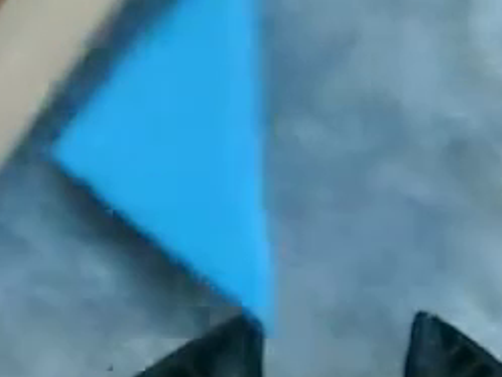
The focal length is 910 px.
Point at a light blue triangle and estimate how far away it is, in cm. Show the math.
Position in the image: (166, 138)
Opposite edges: (56, 141), (260, 133)
Size in the image = √((260 − 56)² + (141 − 133)²) = 204 px
Real size ≈ 2.4 cm
Distance from the camera = focal length × real size ÷ size in the image = 910 × 2.4 ÷ 204 = 10.7 cm
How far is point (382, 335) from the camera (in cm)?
12.6
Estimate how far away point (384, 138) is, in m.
0.121
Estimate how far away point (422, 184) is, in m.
0.122
